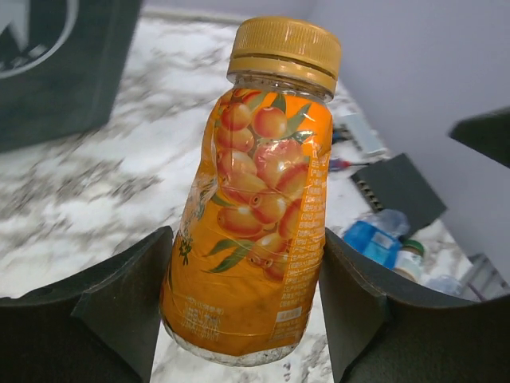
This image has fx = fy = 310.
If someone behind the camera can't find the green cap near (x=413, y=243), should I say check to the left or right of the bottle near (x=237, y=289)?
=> right
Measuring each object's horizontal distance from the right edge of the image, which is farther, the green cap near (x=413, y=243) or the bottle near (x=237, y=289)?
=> the bottle
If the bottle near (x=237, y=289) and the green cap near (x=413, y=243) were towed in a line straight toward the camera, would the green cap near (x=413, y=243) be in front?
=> no
